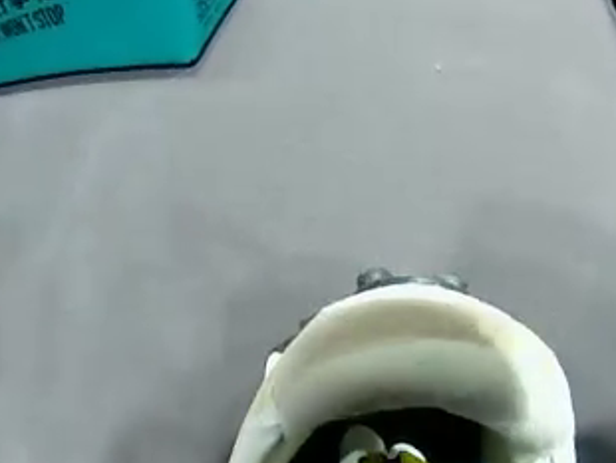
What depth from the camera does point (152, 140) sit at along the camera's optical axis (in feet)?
0.730

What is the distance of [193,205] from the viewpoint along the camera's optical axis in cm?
20.1

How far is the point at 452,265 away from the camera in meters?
0.177

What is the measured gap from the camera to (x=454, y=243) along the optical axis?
0.595 feet

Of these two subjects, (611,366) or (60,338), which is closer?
(611,366)

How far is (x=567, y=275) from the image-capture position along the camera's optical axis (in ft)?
0.558

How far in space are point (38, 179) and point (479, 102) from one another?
264 millimetres

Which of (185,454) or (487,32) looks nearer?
(185,454)

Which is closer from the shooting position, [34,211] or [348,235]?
[348,235]

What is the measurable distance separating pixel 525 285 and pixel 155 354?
168mm

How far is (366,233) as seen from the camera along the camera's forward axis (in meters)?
0.187

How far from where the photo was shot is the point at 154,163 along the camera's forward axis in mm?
215

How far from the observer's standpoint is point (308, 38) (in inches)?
9.75

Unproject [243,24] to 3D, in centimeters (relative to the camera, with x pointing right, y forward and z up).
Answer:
(-4.9, 26.0, 14.0)

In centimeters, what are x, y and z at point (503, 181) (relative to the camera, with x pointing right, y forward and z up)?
(9.5, 19.3, 2.7)

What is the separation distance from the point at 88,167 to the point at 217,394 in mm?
150

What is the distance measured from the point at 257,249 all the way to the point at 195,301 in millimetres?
36

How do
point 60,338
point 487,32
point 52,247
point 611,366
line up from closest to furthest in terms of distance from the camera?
point 611,366
point 60,338
point 52,247
point 487,32

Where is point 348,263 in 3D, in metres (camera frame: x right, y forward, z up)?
(0.017, 0.181, -0.014)

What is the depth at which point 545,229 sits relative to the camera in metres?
0.181

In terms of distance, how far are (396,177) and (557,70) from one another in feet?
0.480

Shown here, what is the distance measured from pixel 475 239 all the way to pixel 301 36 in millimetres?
166

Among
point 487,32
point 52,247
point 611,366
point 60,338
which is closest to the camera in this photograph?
point 611,366
